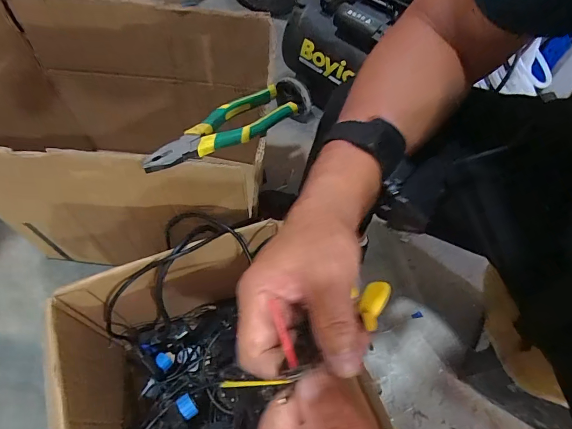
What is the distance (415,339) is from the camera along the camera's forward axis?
747 millimetres

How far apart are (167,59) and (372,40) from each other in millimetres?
420

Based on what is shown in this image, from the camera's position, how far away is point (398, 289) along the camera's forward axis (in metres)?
0.79

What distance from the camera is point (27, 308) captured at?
70.8 centimetres

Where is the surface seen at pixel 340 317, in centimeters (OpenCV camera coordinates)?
(3.0, 5.7, 20.8)

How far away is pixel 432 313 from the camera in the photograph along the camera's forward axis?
771 millimetres

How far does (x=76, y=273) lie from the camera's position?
2.475ft

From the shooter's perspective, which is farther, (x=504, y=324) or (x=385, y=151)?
(x=504, y=324)

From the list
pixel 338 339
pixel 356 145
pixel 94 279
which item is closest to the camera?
pixel 338 339

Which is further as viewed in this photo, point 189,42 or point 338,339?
point 189,42

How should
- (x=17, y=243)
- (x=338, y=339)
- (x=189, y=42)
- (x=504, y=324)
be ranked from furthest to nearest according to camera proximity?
(x=17, y=243)
(x=189, y=42)
(x=504, y=324)
(x=338, y=339)

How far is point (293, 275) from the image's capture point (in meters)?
0.23

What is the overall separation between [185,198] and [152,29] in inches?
12.40

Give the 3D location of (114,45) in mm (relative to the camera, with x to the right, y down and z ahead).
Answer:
(-305, -299, 644)

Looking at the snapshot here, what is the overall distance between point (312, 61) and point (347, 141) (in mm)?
660

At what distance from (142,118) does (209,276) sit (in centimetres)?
41.2

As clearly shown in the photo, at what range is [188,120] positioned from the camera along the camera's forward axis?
0.81m

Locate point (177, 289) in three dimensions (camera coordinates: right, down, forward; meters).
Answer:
(-0.171, 0.117, 0.573)

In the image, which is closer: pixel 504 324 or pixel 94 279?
pixel 94 279

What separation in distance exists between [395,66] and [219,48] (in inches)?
16.47

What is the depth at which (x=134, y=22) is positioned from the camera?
0.60 metres

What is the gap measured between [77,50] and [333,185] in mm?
623

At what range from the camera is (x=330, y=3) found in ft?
2.68
